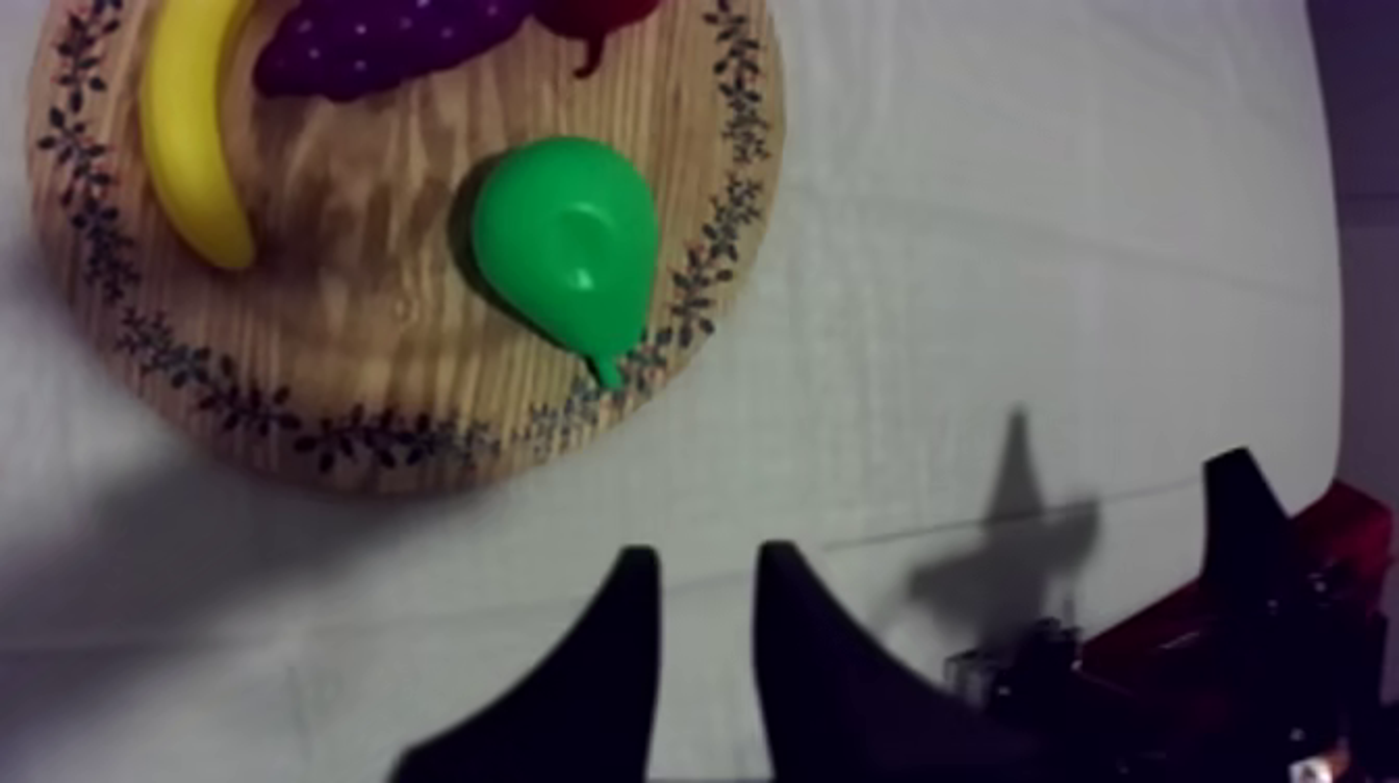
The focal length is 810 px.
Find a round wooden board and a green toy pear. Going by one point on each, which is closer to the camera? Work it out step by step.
Round wooden board: pixel (375, 313), depth: about 29.6 cm
Green toy pear: pixel (558, 234), depth: about 26.7 cm
Compare the depths: 26.7 < 29.6
Answer: green toy pear
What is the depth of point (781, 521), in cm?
39.4
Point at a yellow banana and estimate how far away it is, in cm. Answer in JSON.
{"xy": [192, 136], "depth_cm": 22.7}
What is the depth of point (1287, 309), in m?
0.686
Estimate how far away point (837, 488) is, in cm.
40.8
